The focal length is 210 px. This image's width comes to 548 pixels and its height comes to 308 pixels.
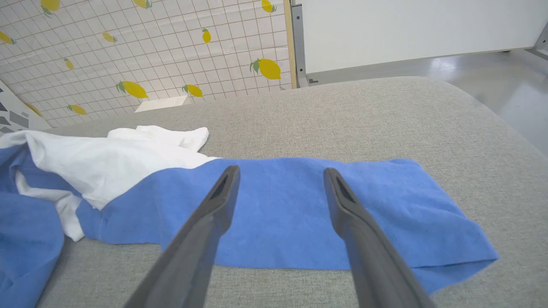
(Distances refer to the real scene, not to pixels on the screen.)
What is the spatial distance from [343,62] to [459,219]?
0.956 m

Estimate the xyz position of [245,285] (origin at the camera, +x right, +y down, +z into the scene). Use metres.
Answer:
(-0.023, 0.106, 0.167)

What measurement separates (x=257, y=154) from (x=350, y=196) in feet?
0.616

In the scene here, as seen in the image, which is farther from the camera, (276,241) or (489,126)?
(489,126)

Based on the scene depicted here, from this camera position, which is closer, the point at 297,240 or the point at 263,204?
the point at 297,240

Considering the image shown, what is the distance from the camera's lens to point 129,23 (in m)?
0.715

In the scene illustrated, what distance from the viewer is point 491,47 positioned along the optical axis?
91.9cm

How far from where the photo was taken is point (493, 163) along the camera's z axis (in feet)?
0.740

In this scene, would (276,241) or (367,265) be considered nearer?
(367,265)

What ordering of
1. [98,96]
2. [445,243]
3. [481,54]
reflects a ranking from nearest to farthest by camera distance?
[445,243] < [98,96] < [481,54]

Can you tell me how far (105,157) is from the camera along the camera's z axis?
21.6 centimetres

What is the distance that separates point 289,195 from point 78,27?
1003mm

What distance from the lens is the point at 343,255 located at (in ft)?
0.566

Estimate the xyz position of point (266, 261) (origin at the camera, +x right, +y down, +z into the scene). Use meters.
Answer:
(-0.007, 0.091, 0.176)

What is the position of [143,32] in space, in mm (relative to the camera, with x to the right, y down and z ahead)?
(-468, -433, 736)

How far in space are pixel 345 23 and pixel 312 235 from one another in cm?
94.5

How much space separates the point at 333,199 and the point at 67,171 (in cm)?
26.6

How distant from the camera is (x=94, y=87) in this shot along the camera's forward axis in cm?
88.0

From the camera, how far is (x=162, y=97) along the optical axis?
92.4 centimetres

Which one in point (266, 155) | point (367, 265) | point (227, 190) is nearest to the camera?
point (367, 265)

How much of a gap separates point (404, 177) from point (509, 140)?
0.578ft

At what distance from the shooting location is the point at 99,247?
0.207m

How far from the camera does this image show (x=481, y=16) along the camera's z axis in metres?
0.832
